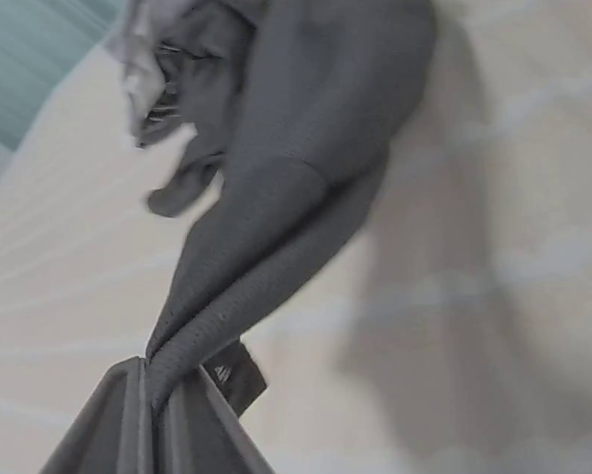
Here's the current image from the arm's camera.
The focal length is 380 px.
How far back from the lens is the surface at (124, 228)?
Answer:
It's 40.4 cm away.
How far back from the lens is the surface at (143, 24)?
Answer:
It's 39.8 cm away.
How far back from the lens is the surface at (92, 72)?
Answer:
It's 103.5 cm away.
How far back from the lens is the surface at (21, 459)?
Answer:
It's 30.6 cm away.
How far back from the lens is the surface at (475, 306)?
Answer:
It's 17.7 cm away.
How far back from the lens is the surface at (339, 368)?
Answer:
It's 20.2 cm away.
